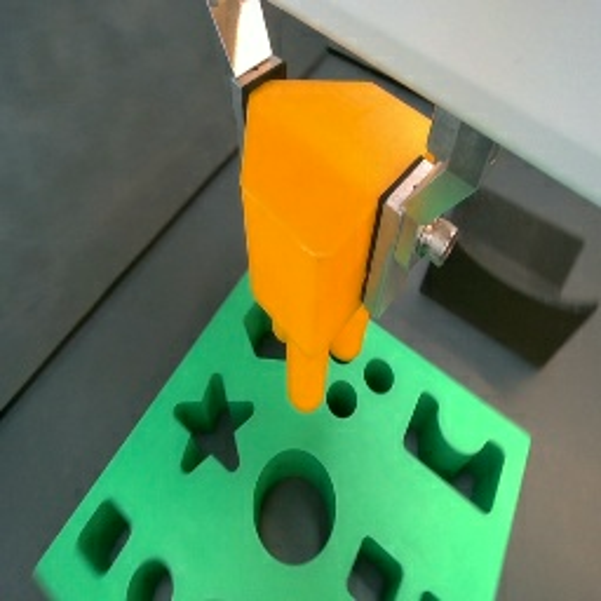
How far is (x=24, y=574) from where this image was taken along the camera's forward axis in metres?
0.253

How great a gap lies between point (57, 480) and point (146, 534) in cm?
11.1

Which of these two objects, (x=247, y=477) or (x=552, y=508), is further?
(x=552, y=508)

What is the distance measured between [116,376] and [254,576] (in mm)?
184

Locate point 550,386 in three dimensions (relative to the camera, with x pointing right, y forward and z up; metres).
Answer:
(0.226, 0.320, -0.055)

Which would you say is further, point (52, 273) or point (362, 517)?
point (52, 273)

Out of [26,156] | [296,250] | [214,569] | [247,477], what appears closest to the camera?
[296,250]

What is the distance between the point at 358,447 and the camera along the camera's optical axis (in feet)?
0.804

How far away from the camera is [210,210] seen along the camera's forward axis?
1.338 feet

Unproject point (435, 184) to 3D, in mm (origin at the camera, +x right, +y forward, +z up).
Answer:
(37, 96, 23)

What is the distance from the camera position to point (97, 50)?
1.121 feet

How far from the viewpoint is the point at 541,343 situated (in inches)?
12.17

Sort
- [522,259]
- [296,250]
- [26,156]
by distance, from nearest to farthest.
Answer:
[296,250] < [26,156] < [522,259]

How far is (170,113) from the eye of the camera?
15.33 inches

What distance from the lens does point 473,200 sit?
37.8 cm

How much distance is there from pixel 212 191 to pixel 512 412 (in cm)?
34.2

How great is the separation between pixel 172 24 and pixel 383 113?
0.350 metres

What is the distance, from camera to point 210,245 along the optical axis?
0.385 meters

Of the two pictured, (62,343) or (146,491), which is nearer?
(146,491)

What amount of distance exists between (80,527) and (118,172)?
0.797 ft

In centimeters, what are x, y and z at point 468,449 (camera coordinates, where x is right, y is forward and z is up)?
(11.7, 24.5, -7.4)

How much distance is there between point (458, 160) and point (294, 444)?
187 mm

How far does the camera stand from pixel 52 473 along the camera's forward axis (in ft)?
0.927
